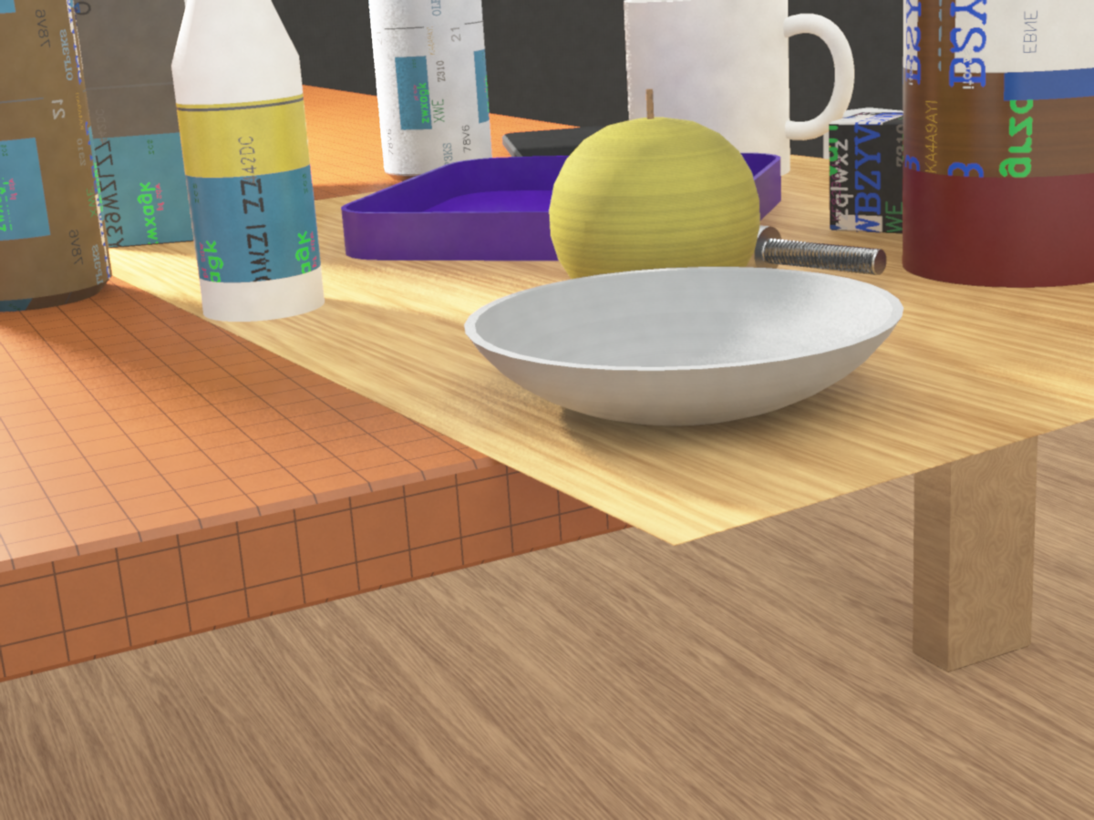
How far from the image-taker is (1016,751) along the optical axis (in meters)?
1.942

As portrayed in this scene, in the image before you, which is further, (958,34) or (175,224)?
(175,224)

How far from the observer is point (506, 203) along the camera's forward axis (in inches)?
31.14

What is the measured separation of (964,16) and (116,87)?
1.322ft

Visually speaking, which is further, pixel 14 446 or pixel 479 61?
pixel 479 61

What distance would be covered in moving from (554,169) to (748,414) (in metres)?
0.437

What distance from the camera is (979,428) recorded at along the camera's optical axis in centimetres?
40.2

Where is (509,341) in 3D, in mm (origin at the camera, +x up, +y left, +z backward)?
(21, 11, -457)

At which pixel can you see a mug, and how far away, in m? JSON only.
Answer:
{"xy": [728, 68], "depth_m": 0.811}

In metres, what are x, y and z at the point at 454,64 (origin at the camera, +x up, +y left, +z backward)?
(0.202, 0.054, -0.891)

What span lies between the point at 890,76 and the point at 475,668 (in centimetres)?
304.6

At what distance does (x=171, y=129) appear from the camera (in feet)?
2.425

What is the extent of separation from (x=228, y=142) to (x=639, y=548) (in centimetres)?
215.7

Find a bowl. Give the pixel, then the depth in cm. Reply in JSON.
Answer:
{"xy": [684, 335], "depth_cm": 48.5}

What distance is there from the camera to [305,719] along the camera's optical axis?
2.141 meters

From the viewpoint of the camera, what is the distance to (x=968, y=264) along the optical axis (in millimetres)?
559

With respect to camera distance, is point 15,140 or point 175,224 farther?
point 175,224

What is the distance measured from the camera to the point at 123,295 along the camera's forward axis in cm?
64.0

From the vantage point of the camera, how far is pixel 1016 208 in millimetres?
545
